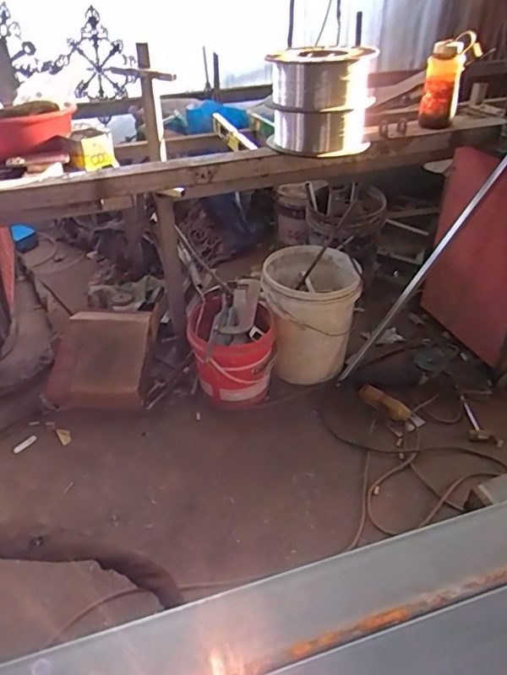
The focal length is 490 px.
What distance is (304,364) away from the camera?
59.13 inches

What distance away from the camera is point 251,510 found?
1.24 metres

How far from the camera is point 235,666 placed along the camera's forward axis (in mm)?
250

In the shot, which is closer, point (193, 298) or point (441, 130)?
point (441, 130)

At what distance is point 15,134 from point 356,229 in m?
1.09

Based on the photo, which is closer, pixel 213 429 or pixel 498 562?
pixel 498 562

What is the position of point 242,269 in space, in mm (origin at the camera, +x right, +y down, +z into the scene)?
(-48, -286, 2080)

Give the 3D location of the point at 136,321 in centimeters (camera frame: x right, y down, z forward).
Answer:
(-37.9, -5.3, 159.8)

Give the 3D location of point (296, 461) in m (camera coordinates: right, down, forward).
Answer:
(0.117, 0.343, 1.359)

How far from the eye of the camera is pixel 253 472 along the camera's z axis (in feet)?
4.41

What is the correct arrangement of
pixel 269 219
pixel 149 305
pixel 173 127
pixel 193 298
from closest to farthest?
pixel 193 298
pixel 149 305
pixel 173 127
pixel 269 219

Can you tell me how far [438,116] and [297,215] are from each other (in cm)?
75.0

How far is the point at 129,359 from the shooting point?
4.842 ft

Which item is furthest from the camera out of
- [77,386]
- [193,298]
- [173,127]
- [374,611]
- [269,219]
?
[269,219]

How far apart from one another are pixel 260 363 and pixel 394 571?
44.05 inches

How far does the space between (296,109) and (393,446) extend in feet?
2.99

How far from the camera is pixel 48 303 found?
187.1 centimetres

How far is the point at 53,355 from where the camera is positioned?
1592 millimetres

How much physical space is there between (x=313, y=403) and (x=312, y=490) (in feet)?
0.99

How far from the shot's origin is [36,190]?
1.08m

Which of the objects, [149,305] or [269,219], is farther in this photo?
[269,219]

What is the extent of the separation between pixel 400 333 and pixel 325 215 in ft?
1.69

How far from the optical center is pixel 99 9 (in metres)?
2.10
